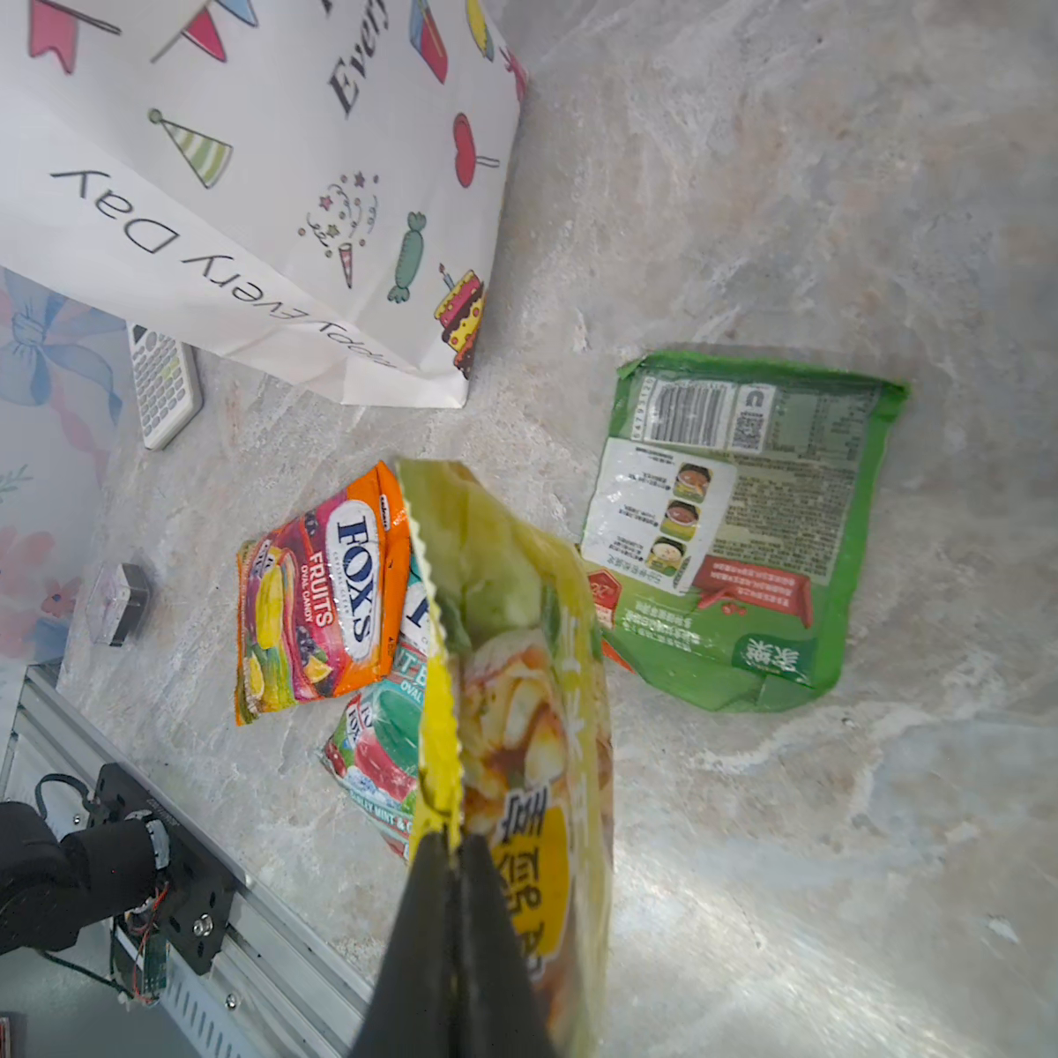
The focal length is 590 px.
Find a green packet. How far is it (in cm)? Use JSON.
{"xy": [744, 446], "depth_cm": 26.8}
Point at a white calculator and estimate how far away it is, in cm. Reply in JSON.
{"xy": [162, 358], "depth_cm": 56.1}
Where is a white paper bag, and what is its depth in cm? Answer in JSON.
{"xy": [239, 174], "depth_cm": 22.0}
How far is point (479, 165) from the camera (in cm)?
30.8
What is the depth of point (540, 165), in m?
0.36
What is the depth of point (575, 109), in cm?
35.6
